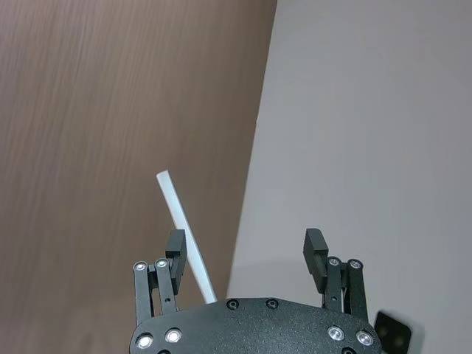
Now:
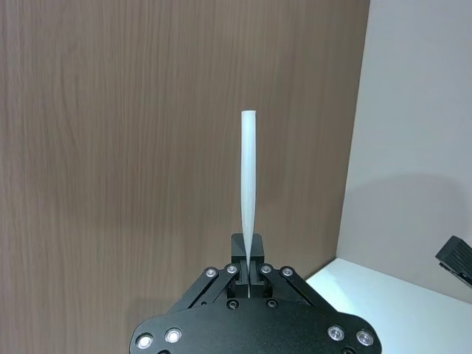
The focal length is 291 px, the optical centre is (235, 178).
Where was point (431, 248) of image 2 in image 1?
hidden
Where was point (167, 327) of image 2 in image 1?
on the gripper
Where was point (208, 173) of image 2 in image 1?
[96, 253]
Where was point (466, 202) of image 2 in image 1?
hidden
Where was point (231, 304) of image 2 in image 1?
on the gripper
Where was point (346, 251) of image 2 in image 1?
hidden
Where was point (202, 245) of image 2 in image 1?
[84, 320]
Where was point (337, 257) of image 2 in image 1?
hidden
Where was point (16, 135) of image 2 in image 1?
out of view
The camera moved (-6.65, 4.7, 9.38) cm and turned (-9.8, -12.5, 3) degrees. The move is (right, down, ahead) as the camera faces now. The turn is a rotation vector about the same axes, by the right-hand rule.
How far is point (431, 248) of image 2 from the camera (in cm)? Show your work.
Match in image 1: hidden, so can't triangulate
Estimated depth ≈ 65.3 cm
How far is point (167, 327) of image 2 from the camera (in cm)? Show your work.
Match in image 1: it moves with the camera, so can't triangulate
Estimated depth ≈ 10.8 cm
